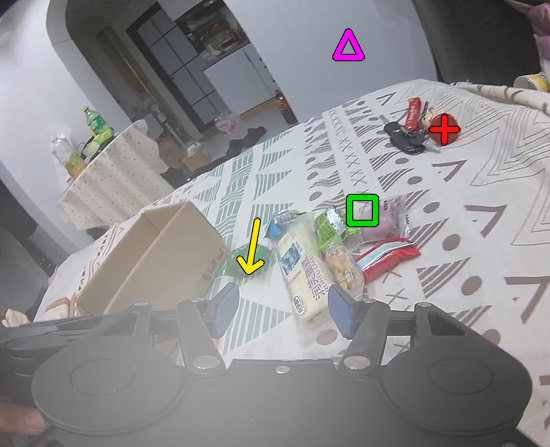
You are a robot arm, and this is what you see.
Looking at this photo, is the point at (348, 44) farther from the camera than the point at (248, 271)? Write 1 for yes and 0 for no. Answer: 1
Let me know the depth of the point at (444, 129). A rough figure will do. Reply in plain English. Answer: Around 10 inches.
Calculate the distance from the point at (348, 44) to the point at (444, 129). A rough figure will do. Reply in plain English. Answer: I get 47 inches.
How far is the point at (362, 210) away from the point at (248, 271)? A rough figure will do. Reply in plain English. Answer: 6 inches
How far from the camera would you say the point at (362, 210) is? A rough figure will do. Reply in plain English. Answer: I'd say 11 inches.
